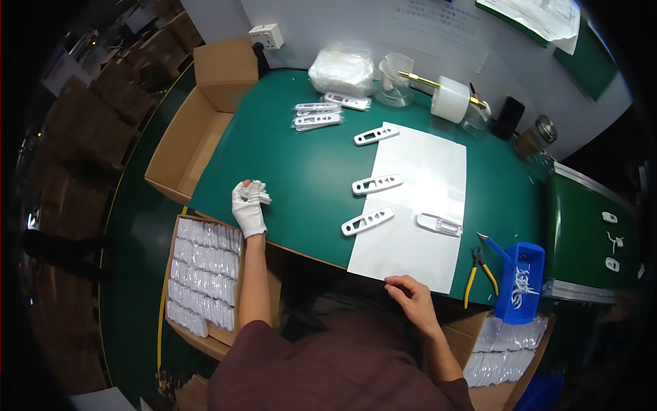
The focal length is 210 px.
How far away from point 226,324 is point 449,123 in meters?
0.871

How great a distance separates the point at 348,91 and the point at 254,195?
0.406 meters

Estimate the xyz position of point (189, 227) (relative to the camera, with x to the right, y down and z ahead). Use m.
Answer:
(-0.480, 0.047, 0.586)

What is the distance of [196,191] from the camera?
55.2 centimetres

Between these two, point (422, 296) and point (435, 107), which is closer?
point (422, 296)

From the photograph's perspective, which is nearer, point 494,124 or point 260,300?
point 260,300

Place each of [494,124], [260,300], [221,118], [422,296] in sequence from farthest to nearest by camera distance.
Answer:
[221,118] > [494,124] > [260,300] > [422,296]

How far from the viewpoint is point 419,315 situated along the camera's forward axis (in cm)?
33.2

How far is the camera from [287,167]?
531 mm

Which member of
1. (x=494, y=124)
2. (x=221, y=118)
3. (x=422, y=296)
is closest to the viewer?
(x=422, y=296)

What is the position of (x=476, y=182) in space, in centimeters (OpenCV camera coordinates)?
(38.1, -8.0, 45.8)

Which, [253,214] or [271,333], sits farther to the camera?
[253,214]

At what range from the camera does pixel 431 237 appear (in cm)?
43.7

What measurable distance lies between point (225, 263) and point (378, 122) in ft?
1.922

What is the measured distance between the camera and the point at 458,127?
498mm

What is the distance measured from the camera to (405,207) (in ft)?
1.489

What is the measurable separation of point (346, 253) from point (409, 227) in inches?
6.02

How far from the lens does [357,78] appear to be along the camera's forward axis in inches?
19.01

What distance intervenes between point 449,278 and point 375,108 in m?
0.487

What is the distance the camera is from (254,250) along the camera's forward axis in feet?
1.336

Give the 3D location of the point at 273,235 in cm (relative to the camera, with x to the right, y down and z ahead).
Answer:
(-14.1, 5.4, 49.1)

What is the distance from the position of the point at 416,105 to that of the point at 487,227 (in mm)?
395

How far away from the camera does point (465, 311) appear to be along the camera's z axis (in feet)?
1.521
